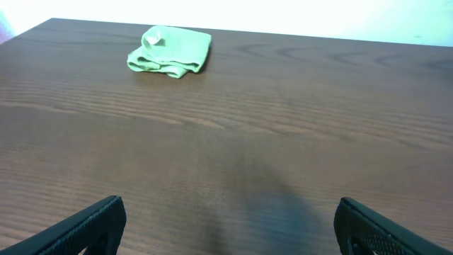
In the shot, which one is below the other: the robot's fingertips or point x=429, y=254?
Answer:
Point x=429, y=254 appears below the robot's fingertips in the shot.
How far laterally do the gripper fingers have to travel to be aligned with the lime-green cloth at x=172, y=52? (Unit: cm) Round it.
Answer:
Maybe 10 cm to the left.
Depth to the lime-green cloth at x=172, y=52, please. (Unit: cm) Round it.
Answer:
Approximately 43 cm.
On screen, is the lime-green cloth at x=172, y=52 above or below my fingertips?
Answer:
The lime-green cloth at x=172, y=52 appears above the fingertips in the picture.
